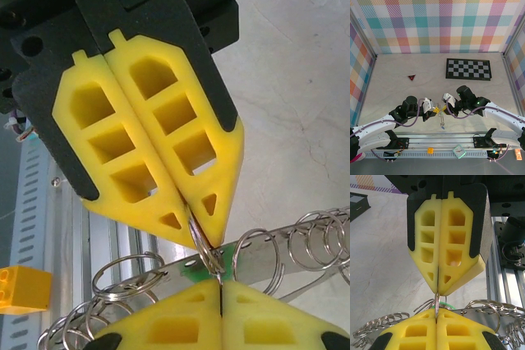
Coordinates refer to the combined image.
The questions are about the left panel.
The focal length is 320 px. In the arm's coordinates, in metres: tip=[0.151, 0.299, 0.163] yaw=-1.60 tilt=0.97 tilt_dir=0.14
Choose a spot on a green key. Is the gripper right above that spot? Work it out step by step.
Green key: pixel (196, 269)
Where the gripper would land: (274, 328)
Gap right in the picture: about -0.010 m
Gap up in the picture: about 0.012 m
Picture right, in the arm's axes = (cos(yaw), sin(yaw)) = (cos(-1.60), sin(-1.60)) = (-0.029, -1.000)
Picture up, in the arm's axes = (-sin(yaw), cos(yaw)) = (1.000, -0.029)
Move = gap right * picture right + gap up * picture up = -0.010 * (-0.029, -1.000) + 0.012 * (1.000, -0.029) = (0.012, 0.010) m
Goal = tip + move = (0.151, 0.299) + (0.012, 0.010) = (0.163, 0.309) m
Length of the move = sqrt(0.012^2 + 0.010^2) = 0.016 m
Lined up (within 0.02 m)? 0.016 < 0.02, so yes
